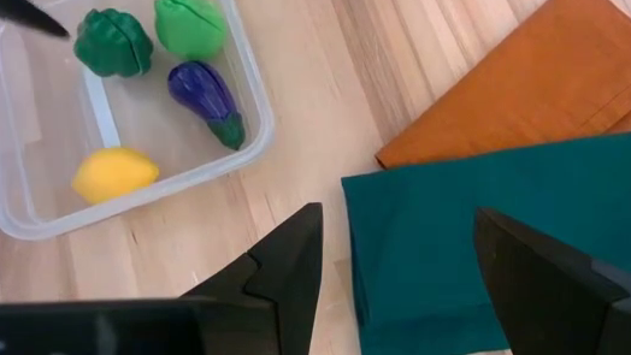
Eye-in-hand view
Bucketing x into two bins where bin 0 is the right half, which does the purple eggplant fall in, column 0 or column 1? Answer: Column 1.
If you covered the half of the photo that doesn't show the white strip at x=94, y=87, which half would stay visible, left or right? Answer: Left.
Drawing a vertical line through the purple eggplant, how many of the white strip and the purple eggplant lie strictly to its left in the picture: none or one? Answer: One.
